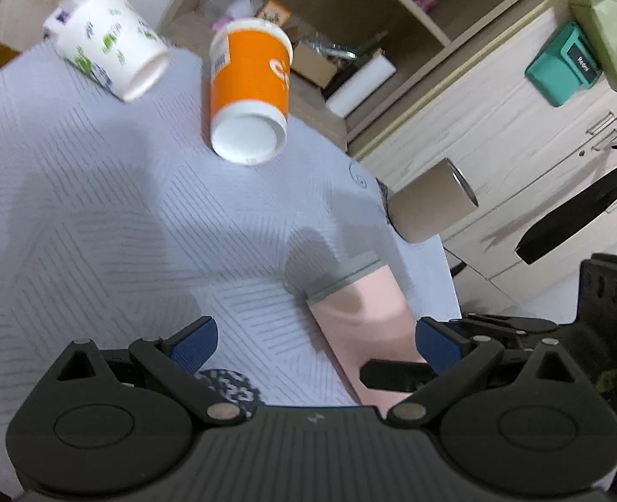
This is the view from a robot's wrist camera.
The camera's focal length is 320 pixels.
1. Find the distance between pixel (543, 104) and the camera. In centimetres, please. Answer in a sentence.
Measured from the camera, pixel (543, 104) is 49.4 cm away.
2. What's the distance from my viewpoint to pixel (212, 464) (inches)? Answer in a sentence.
Pixel (212, 464) sits 1.7 in from the camera.
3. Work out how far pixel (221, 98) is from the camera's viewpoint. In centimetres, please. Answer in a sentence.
Looking through the camera, pixel (221, 98) is about 22.0 cm away.
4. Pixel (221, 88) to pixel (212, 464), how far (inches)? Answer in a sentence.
As the crow flies, pixel (221, 88) to pixel (212, 464) is 9.9 in.
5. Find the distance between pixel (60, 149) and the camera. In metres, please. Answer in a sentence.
Relative to the camera, pixel (60, 149) sits at a depth of 0.146 m.
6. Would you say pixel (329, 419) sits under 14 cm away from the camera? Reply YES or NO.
YES
